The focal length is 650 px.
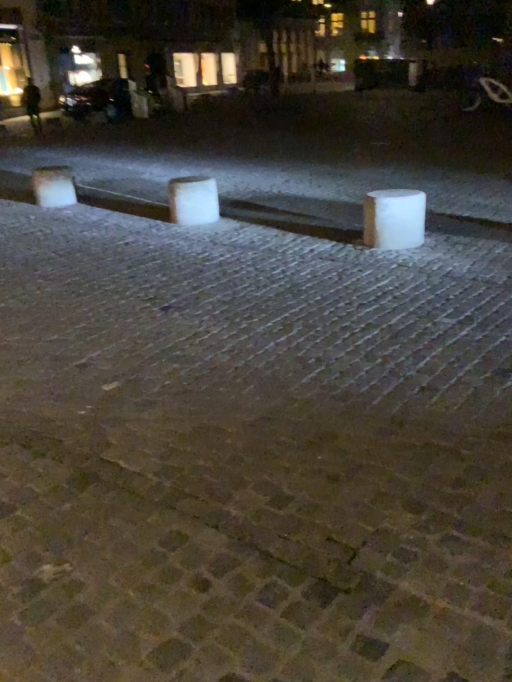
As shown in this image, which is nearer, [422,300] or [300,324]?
[300,324]

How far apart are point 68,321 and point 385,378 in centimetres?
207

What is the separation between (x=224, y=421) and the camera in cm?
283

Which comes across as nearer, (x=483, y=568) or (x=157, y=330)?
(x=483, y=568)

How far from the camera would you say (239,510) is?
7.46ft

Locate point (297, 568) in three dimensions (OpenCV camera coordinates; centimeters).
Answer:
(13, 70, 199)

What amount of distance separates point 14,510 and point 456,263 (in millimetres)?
3786

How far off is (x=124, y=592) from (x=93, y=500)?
0.51 meters

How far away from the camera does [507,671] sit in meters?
1.61

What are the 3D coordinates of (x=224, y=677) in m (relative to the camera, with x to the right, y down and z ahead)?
(-0.08, 0.85, 1.62)

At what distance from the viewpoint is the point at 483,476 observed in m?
2.35

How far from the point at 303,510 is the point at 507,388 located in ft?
4.14

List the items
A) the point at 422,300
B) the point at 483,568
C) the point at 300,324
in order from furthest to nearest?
1. the point at 422,300
2. the point at 300,324
3. the point at 483,568

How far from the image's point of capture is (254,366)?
10.9 ft

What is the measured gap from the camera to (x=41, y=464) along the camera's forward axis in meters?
2.61

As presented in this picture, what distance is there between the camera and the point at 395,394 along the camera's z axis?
116 inches

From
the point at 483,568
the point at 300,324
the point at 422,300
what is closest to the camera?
the point at 483,568

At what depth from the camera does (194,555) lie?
6.76 ft

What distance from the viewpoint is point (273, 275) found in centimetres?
479

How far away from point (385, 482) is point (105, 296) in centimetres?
273

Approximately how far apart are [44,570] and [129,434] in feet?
2.76

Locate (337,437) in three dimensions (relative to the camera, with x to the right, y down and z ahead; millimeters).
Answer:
(335, 397, 2660)
